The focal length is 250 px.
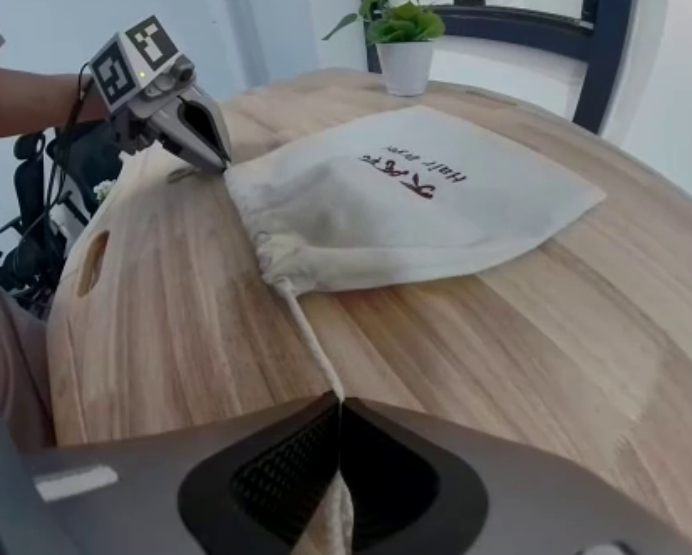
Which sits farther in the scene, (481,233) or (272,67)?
(272,67)

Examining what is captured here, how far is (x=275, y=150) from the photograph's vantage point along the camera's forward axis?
0.287 meters

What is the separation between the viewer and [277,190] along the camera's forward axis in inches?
8.67

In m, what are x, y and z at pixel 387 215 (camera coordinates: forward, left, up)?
(0.175, -0.030, 0.044)

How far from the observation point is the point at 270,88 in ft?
2.143

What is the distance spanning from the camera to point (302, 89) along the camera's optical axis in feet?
1.802

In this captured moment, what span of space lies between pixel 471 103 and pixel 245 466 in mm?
527

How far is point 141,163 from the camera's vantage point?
1.325ft

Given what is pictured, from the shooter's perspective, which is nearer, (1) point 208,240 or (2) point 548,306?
(2) point 548,306

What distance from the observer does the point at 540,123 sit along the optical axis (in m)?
0.297

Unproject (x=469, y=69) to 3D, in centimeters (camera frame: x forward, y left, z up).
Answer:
(65.4, -41.2, 69.8)

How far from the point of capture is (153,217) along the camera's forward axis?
0.248 meters

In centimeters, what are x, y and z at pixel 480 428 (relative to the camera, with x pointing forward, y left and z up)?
(9.4, -5.9, -6.7)

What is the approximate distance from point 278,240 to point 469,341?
0.447 ft

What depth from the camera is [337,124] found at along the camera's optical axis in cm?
33.3

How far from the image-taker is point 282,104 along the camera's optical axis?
468 mm

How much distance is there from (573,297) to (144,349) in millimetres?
277

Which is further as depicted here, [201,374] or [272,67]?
[272,67]

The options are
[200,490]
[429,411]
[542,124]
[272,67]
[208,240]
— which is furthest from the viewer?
[272,67]

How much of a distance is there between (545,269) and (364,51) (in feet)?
4.075

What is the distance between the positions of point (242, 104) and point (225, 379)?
2.231 feet

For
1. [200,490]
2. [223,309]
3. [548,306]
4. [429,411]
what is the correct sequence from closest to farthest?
[200,490], [429,411], [548,306], [223,309]
